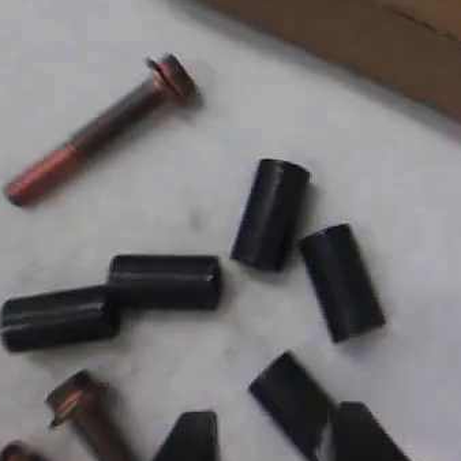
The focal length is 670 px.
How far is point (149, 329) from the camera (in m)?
0.209
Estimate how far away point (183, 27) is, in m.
0.225
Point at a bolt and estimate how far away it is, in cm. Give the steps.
Position in the image: (98, 130)
Edges: (6, 184), (184, 70)
Apparent size = √((184 - 6)² + (184 - 70)²) = 211 px
Physical size ≈ 6.8 cm
Depth = focal length × physical size / apparent size = 670 × 6.8 / 211 = 21.6 cm
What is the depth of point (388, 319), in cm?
20.1
